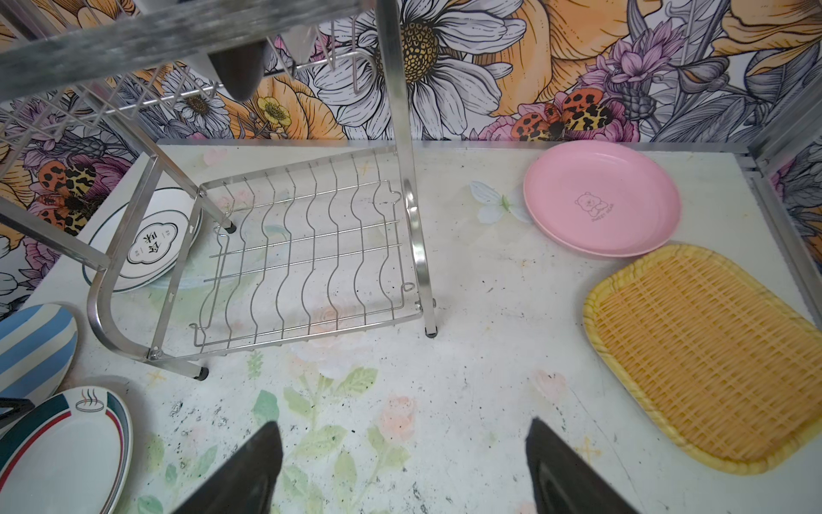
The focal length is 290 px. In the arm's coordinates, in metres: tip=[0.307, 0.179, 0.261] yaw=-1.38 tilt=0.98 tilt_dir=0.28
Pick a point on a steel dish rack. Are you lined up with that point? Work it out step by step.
Steel dish rack: at (309, 249)
Where the gripper would land if lowered straight down: (431, 440)
Error right in the picture ≈ -0.176 m
Error up in the picture ≈ 0.248 m
Picture right, in the arm's axes = (cos(yaw), sin(yaw)) = (cos(-1.38), sin(-1.38)) = (0.190, -0.982)
Picture up, in the arm's axes = (-sin(yaw), cos(yaw)) = (0.982, 0.190)
Move = error right × picture right + error up × picture up = -0.176 × (0.190, -0.982) + 0.248 × (0.982, 0.190) = (0.210, 0.220) m
New position = tip + move = (0.307, 0.179) + (0.210, 0.220) = (0.517, 0.399) m
Length of the move = √(0.210² + 0.220²) = 0.304 m
Lined up (within 0.02 m)? 0.304 ≥ 0.02, so no
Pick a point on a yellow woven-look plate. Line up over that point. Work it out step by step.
Yellow woven-look plate: at (706, 347)
Where the gripper would land if lowered straight down: (431, 440)
Error right in the picture ≈ 0.303 m
Error up in the picture ≈ 0.079 m
Picture right, in the arm's axes = (cos(yaw), sin(yaw)) = (cos(-1.38), sin(-1.38)) = (0.190, -0.982)
Picture up, in the arm's axes = (-sin(yaw), cos(yaw)) = (0.982, 0.190)
Move = error right × picture right + error up × picture up = 0.303 × (0.190, -0.982) + 0.079 × (0.982, 0.190) = (0.135, -0.283) m
New position = tip + move = (0.307, 0.179) + (0.135, -0.283) = (0.442, -0.104) m
Length of the move = √(0.135² + (-0.283)²) = 0.314 m
Already lined up (within 0.02 m)? 0.314 ≥ 0.02, so no
